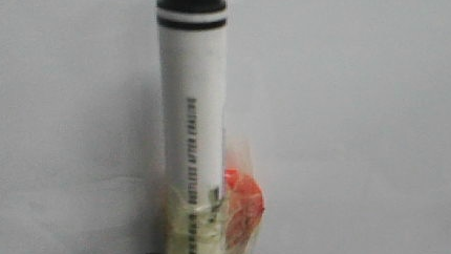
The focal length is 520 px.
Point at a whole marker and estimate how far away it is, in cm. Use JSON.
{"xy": [192, 5], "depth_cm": 11.6}
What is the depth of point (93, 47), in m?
0.13
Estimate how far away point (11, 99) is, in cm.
12.5
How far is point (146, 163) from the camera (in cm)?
14.8
